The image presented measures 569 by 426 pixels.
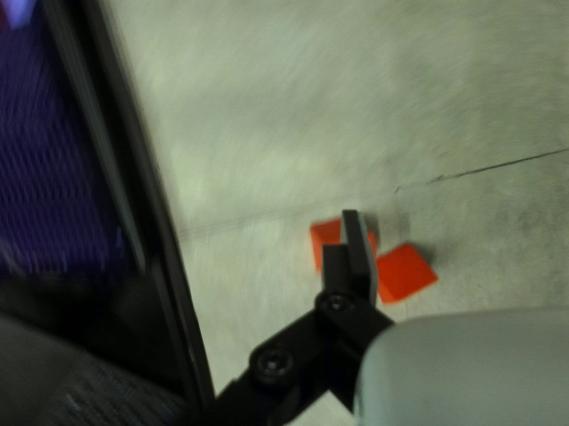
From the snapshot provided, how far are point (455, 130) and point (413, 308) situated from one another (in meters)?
0.155

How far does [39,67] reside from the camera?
25.1 centimetres

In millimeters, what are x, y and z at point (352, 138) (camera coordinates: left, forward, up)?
(-51, 310, 56)

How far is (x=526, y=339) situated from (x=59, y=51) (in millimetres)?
269

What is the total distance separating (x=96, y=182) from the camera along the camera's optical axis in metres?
0.267

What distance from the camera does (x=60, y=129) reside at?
0.261 m

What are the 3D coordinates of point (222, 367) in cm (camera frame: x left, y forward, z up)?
(4.9, 33.5, -12.3)

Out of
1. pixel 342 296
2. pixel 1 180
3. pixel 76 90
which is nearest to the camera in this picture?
pixel 342 296

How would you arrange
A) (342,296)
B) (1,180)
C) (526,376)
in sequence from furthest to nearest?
(1,180), (342,296), (526,376)

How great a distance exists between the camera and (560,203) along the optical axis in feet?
1.201

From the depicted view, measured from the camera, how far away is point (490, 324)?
0.077 metres

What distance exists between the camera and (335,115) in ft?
0.995

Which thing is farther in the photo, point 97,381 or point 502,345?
point 97,381

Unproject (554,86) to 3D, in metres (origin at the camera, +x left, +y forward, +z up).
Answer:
(-0.223, 0.336, 0.104)

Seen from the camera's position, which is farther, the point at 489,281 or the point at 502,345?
the point at 489,281

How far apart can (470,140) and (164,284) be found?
0.262 metres

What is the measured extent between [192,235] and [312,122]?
0.118 meters

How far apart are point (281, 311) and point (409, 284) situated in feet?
0.336

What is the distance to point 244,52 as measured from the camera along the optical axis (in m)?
0.281

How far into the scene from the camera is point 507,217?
357 mm

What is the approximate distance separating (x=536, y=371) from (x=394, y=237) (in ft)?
0.905

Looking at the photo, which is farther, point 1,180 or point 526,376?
point 1,180

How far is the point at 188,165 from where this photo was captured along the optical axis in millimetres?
291
